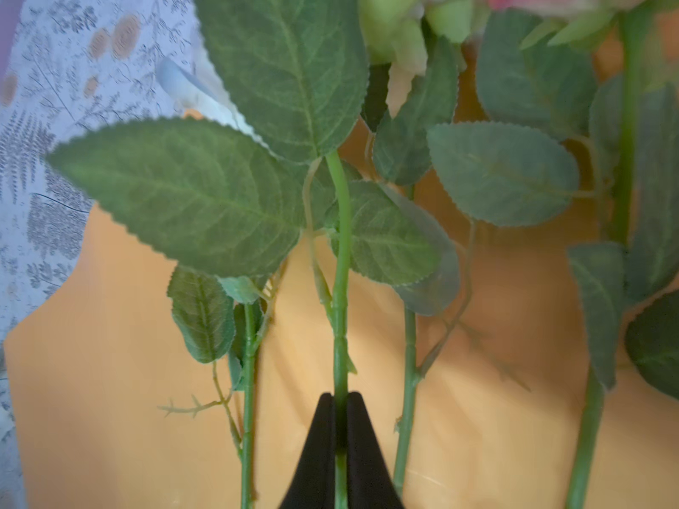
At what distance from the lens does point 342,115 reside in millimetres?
78

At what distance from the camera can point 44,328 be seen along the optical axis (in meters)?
0.256

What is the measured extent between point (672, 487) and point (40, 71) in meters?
0.544

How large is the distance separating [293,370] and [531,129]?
0.475 feet

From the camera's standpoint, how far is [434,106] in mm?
111

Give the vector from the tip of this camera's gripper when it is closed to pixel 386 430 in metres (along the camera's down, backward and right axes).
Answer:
(0.027, -0.036, 0.022)

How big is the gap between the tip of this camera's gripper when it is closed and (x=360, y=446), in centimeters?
2.6

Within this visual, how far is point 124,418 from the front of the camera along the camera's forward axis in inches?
8.02

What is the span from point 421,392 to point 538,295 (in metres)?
0.061

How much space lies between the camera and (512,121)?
10.8cm

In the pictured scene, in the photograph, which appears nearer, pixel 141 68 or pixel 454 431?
pixel 454 431

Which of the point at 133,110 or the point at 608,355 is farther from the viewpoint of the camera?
the point at 133,110

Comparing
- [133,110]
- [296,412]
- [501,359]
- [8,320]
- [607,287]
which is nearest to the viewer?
[607,287]

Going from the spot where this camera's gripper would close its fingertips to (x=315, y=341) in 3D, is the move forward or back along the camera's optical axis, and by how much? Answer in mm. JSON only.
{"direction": "forward", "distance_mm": 54}

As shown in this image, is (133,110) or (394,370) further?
(133,110)

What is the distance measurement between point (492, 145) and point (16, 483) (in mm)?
429

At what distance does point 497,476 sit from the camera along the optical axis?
11.4 cm

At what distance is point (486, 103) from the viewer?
0.111 m

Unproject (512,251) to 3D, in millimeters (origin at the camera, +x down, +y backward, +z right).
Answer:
(-1, -117, 71)

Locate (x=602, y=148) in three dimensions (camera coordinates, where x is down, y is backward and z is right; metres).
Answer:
(-0.033, -0.094, 0.088)

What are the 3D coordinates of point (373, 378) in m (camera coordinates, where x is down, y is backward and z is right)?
(0.054, -0.136, 0.016)

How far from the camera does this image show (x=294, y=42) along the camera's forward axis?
0.070m

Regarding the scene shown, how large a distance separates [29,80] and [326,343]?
17.13 inches

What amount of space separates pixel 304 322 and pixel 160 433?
0.128m

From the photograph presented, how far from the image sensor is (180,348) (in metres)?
0.188

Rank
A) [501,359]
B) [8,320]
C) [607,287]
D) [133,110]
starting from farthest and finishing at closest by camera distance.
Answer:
[8,320]
[133,110]
[501,359]
[607,287]

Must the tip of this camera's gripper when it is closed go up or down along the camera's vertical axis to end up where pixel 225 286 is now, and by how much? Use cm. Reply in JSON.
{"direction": "up", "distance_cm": 3.4}
